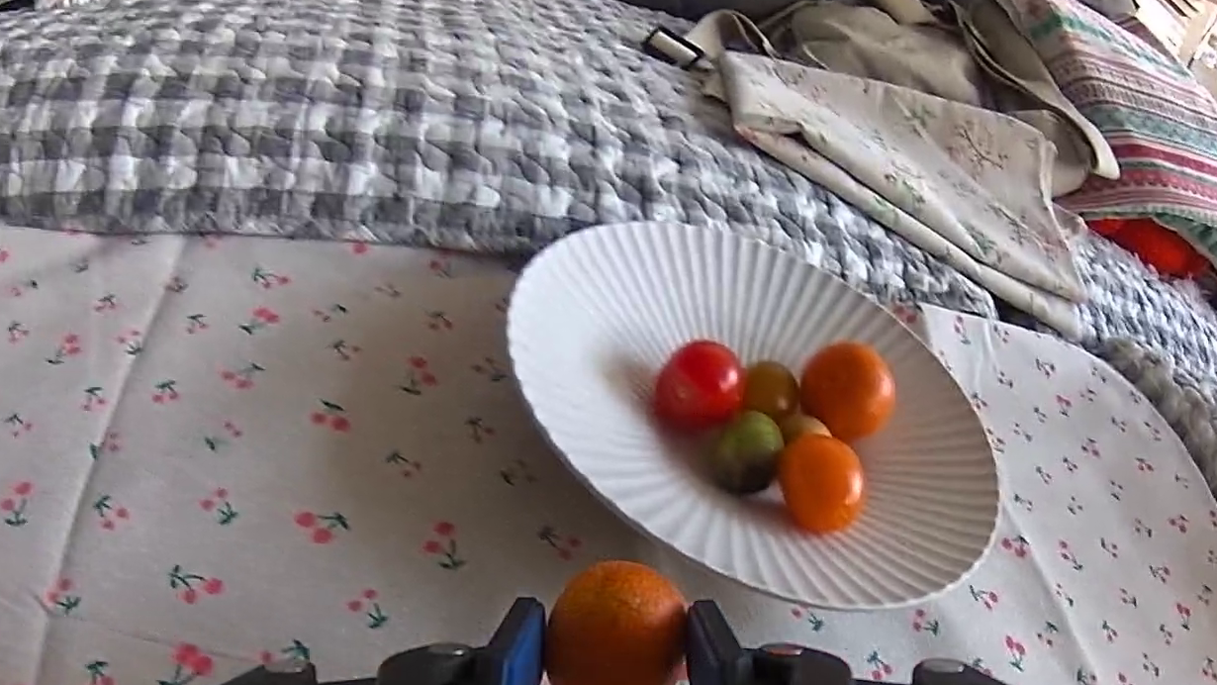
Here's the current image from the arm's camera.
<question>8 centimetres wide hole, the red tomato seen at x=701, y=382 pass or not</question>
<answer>Yes</answer>
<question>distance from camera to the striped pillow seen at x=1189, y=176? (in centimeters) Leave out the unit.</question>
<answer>53.5</answer>
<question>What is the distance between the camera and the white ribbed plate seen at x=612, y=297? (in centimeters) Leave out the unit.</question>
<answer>31.7</answer>
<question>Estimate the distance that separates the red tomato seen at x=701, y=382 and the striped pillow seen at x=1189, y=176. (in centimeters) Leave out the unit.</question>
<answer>64.3</answer>
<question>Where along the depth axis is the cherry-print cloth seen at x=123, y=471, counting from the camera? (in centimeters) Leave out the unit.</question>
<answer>21.4</answer>
